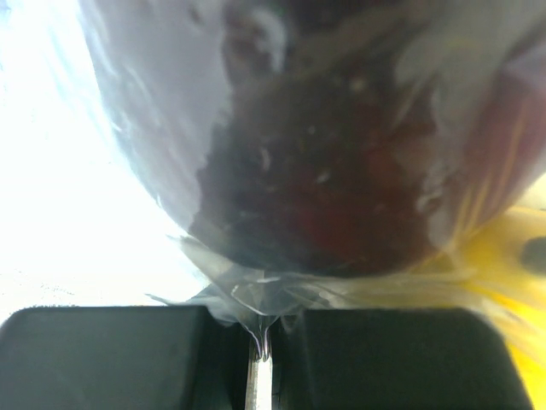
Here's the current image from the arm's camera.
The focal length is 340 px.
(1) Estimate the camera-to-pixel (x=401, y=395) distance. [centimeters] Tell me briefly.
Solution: The camera is separated from pixel (x=401, y=395) by 2.8 cm.
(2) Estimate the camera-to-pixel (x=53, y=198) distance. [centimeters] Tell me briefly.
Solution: The camera is separated from pixel (x=53, y=198) by 16.4 cm.
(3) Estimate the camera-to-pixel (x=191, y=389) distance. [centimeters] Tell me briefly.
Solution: The camera is separated from pixel (x=191, y=389) by 3.1 cm.
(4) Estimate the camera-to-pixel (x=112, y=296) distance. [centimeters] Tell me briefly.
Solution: The camera is separated from pixel (x=112, y=296) by 21.7 cm.
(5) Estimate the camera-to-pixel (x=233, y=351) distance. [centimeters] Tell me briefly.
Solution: The camera is separated from pixel (x=233, y=351) by 4.7 cm.
